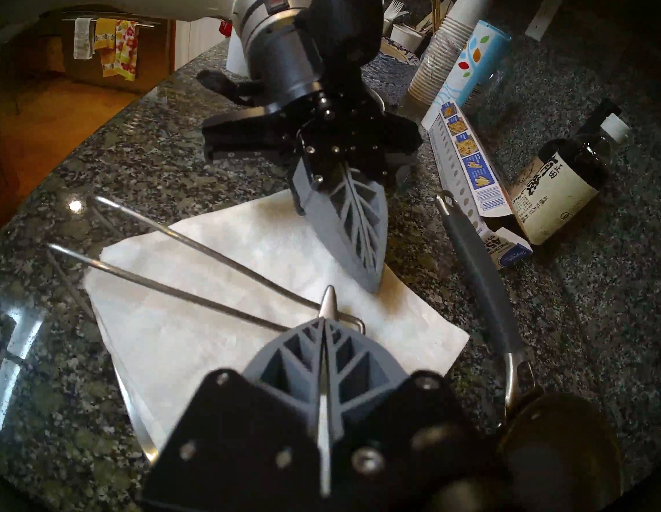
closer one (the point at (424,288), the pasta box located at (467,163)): point at (424,288)
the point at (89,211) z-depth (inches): 7.9
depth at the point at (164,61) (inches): 60.2
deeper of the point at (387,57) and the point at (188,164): point at (387,57)
